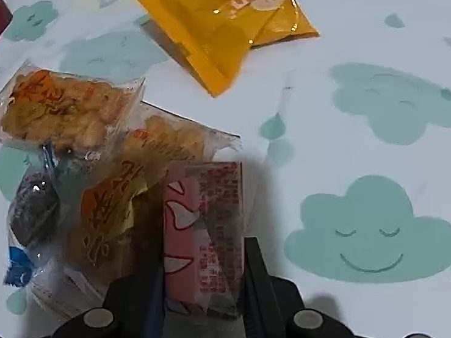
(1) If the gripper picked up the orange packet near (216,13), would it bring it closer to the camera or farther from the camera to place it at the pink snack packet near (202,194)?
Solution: Closer
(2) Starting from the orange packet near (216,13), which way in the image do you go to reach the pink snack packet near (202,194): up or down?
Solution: Down
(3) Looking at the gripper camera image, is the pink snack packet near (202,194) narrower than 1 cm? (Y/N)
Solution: N
